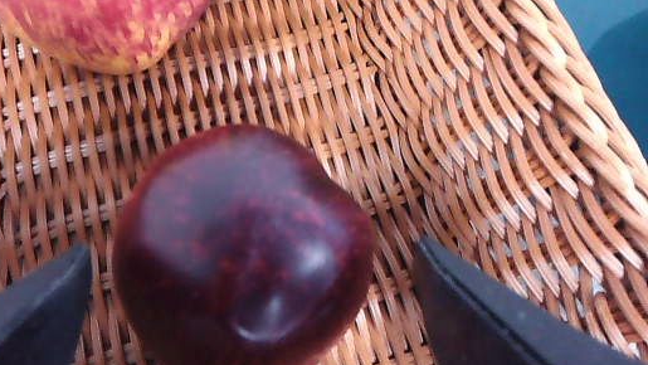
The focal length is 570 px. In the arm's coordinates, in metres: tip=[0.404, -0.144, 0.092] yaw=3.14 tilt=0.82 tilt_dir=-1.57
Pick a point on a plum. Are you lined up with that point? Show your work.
Plum: at (243, 259)
Where the gripper would land if lowered straight down: (259, 256)
Gap right in the image ~ -0.003 m
Gap up in the image ~ -0.003 m
Image right, in the arm's axes = (cos(yaw), sin(yaw)) = (cos(3.14), sin(3.14)) = (-1.000, 0.002)
Image up, in the arm's axes = (-sin(yaw), cos(yaw)) = (-0.002, -1.000)
Move = gap right * image right + gap up * image up = -0.003 * (-1.000, 0.002) + (-0.003) * (-0.002, -1.000) = (0.003, 0.003) m
Goal = tip + move = (0.404, -0.144) + (0.003, 0.003) = (0.407, -0.141) m
Length of the move = sqrt(0.003**2 + 0.003**2) = 0.004 m
Lined up (within 0.02 m)? 0.004 < 0.02, so yes
